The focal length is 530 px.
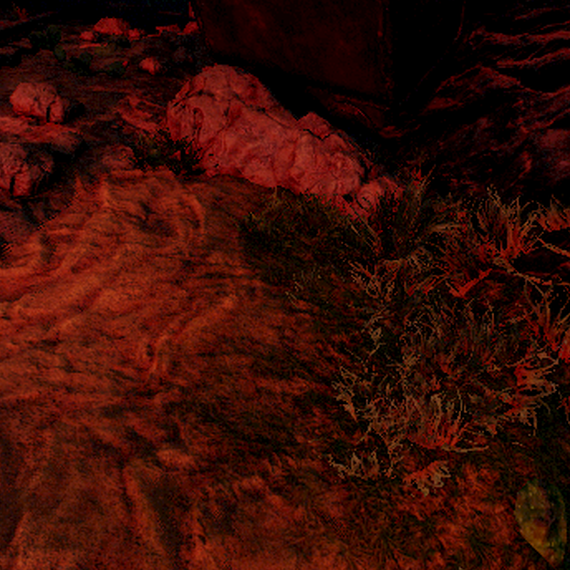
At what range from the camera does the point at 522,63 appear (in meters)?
2.95

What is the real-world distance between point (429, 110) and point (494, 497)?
2504mm

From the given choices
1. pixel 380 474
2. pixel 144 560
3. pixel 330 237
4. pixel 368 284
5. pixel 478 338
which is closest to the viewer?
pixel 144 560

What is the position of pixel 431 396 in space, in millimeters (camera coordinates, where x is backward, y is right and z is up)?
(-1764, 506, -377)

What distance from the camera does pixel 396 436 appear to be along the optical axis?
5.56 feet

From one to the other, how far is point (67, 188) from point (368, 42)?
1.76m

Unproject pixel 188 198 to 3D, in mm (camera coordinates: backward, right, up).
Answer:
(-2865, -485, 463)

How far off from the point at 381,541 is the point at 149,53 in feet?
14.7

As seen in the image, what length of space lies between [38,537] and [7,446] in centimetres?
37

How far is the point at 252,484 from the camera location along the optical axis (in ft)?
5.34

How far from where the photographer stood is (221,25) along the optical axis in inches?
134

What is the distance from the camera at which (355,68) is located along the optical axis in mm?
2979

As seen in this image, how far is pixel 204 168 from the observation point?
3.13 m

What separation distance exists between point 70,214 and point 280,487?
70.1 inches

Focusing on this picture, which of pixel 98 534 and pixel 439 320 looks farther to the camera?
pixel 439 320

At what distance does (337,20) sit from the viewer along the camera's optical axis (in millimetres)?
2809

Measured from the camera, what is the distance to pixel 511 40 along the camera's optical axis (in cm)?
313

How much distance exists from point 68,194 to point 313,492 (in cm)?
204

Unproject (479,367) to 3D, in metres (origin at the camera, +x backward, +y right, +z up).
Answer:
(-1.89, 0.73, -0.30)

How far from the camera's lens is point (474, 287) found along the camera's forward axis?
2449 mm

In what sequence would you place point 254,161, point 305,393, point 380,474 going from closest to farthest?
point 380,474 → point 305,393 → point 254,161

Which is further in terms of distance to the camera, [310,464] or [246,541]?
[310,464]

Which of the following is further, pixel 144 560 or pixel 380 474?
pixel 380 474
